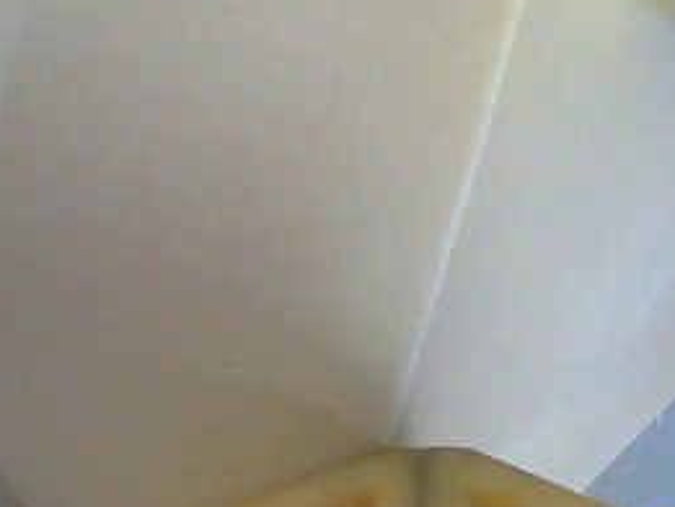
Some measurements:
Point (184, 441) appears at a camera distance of 3 in.
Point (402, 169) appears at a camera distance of 3 in.
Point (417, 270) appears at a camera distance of 4 in.
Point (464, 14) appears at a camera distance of 3 in.
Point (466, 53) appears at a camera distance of 3 in.
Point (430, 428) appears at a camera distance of 4 in.
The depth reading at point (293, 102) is 3 in.
